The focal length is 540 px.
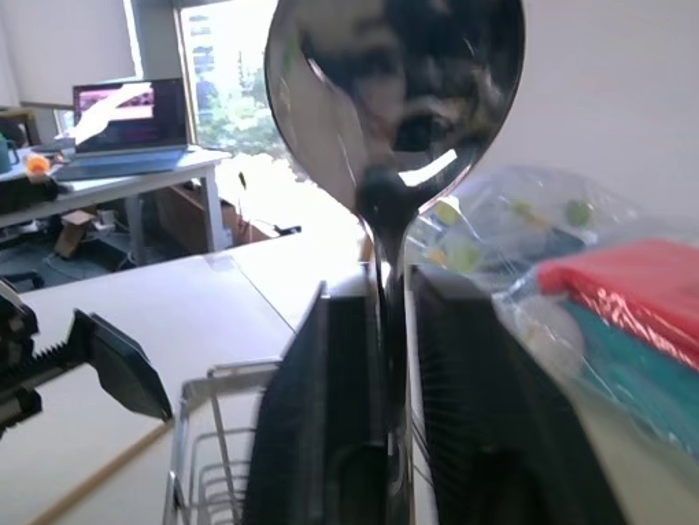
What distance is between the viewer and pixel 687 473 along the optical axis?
0.372 meters

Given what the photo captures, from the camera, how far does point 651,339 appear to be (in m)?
0.398

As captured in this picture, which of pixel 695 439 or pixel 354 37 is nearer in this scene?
pixel 354 37

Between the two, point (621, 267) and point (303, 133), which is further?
point (621, 267)

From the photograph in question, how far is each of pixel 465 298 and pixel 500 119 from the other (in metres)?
0.038

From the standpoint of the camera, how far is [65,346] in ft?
0.725

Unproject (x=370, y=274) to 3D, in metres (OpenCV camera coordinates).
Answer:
(0.004, 0.002, 0.098)

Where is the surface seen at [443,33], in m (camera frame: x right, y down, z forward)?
(0.016, -0.040, 0.094)

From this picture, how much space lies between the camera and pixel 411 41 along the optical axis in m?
0.094

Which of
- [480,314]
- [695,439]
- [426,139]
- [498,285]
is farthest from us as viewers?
[498,285]

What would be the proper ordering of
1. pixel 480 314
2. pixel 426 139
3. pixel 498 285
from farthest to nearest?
1. pixel 498 285
2. pixel 426 139
3. pixel 480 314

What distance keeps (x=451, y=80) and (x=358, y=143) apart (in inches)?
0.78

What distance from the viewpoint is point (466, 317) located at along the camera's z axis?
0.253ft

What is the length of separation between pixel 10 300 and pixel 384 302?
0.602 ft

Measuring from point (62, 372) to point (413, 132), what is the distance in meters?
0.192

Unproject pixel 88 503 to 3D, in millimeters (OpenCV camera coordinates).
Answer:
(-187, 174, 379)

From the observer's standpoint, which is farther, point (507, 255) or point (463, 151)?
point (507, 255)

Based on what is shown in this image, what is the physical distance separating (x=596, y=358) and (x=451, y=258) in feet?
0.698

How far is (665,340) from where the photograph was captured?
0.389 m

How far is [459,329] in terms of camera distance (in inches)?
2.91

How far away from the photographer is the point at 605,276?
460mm

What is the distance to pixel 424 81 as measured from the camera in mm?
97
